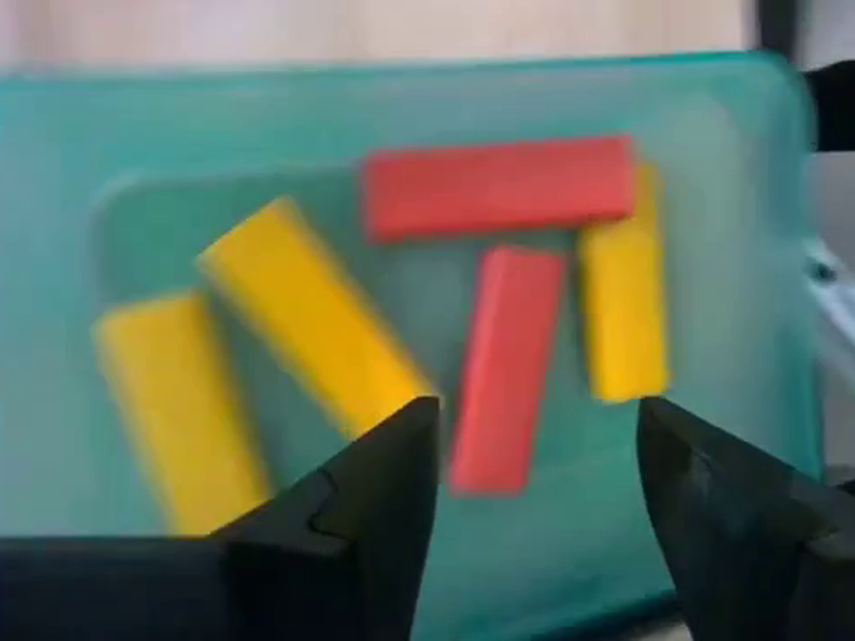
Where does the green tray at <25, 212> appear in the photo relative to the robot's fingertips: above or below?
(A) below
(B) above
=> (B)
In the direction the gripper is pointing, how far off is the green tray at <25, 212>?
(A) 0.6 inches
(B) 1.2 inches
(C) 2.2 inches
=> (C)
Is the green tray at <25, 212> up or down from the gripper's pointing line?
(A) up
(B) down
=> (A)
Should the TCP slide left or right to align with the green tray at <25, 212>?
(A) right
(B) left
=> (B)
